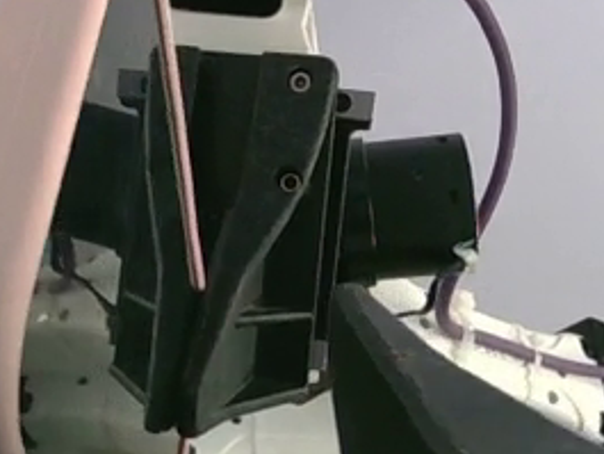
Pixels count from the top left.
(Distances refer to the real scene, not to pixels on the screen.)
<question>Give an estimate of the distance between the spot at pixel (561,252) and the spot at pixel (591,169).</question>
<answer>About 3.5 inches.</answer>
<question>Give an estimate of the distance between the spot at pixel (242,35) and the spot at pixel (39,33).</question>
<answer>About 8.2 inches.</answer>
<question>Give an estimate of the distance between the spot at pixel (215,138) and the spot at pixel (529,238).</question>
<answer>About 26.8 inches.</answer>
<question>The spot at pixel (215,138) — depth?</question>
<answer>About 10.3 inches from the camera.</answer>
